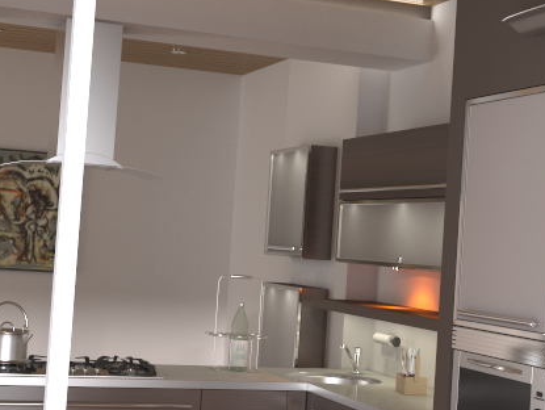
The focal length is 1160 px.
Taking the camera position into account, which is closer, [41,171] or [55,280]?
[55,280]

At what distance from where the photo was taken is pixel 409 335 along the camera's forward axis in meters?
5.55

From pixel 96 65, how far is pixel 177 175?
3104 mm

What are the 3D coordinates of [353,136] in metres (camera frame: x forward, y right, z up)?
(5.97, 0.42, 0.35)

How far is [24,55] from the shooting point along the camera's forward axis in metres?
7.80

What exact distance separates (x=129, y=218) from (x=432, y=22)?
10.5 feet

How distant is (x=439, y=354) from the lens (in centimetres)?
400

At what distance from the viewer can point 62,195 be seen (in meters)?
1.53

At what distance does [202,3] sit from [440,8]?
1.15 meters

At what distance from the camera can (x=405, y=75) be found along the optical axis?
5.79m

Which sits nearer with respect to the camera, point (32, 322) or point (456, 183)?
point (456, 183)

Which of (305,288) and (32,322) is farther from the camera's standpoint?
(32,322)

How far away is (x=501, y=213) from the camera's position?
12.1 feet

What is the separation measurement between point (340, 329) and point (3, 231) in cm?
281

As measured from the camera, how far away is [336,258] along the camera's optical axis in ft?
18.5

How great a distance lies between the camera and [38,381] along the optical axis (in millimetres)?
4828

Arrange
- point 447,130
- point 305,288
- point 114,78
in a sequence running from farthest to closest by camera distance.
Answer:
point 305,288 → point 114,78 → point 447,130

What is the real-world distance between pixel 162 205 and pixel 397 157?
330 cm

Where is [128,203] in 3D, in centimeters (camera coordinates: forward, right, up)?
(802, -99, 1)

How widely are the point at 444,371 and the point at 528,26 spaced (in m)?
1.21

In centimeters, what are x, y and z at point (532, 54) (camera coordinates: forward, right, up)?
(357, 80, 46)

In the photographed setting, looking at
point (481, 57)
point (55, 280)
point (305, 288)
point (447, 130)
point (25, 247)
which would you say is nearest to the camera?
point (55, 280)

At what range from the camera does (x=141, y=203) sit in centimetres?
806
